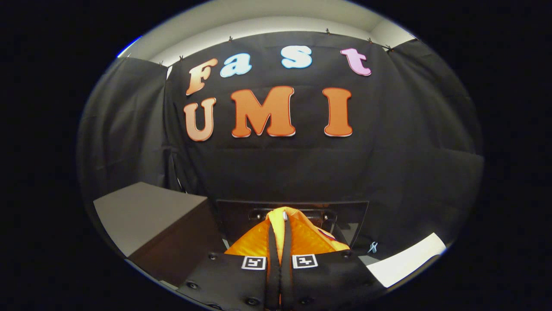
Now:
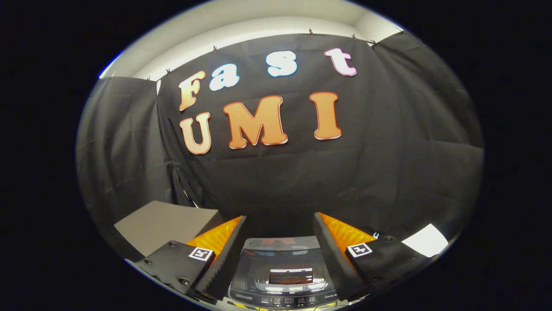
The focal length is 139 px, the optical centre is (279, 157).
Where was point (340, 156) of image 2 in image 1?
[349, 155]
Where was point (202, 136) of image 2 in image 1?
[205, 122]
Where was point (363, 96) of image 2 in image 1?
[376, 96]
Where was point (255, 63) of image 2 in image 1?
[270, 54]
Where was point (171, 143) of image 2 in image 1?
[172, 127]
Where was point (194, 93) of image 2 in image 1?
[203, 79]
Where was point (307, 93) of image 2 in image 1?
[320, 87]
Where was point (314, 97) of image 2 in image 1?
[327, 92]
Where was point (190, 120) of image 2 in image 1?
[195, 105]
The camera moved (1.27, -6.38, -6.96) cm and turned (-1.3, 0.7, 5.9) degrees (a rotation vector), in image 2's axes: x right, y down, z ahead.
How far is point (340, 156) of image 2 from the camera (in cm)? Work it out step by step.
In image 1: (349, 155)
Lens distortion: too large to triangulate
Estimated depth ≈ 82.5 cm
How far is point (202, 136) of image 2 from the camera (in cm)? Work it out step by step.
In image 1: (205, 122)
Lens distortion: too large to triangulate
Estimated depth ≈ 88.2 cm
